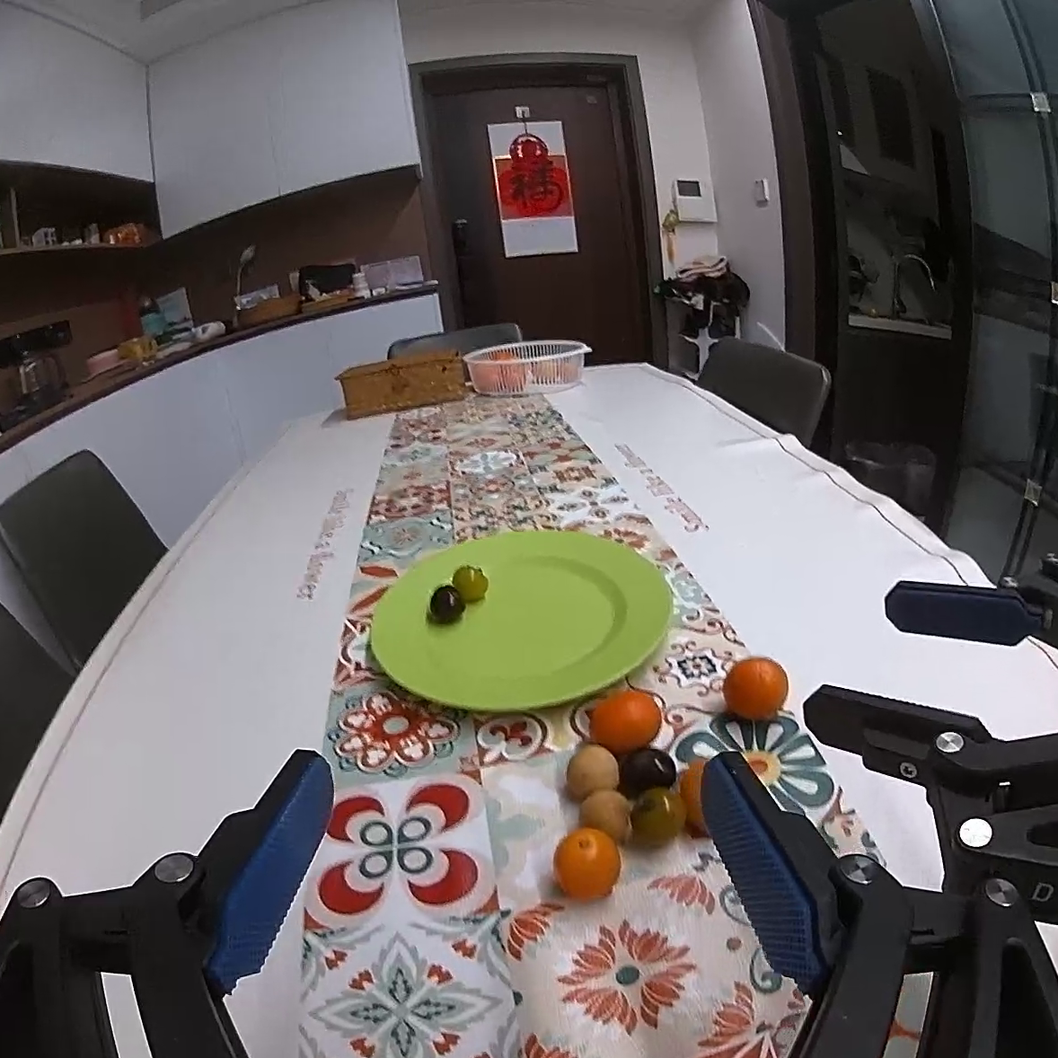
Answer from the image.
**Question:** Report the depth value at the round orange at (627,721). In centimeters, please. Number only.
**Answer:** 28.4

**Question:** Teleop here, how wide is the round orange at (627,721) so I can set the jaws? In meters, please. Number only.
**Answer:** 0.040

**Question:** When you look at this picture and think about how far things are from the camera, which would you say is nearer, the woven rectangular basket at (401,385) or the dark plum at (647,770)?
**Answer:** dark plum

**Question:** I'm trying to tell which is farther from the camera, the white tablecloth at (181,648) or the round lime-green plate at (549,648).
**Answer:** white tablecloth

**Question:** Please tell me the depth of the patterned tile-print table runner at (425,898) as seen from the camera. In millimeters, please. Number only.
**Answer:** 242

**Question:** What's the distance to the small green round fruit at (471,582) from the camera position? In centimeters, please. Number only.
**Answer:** 43.1

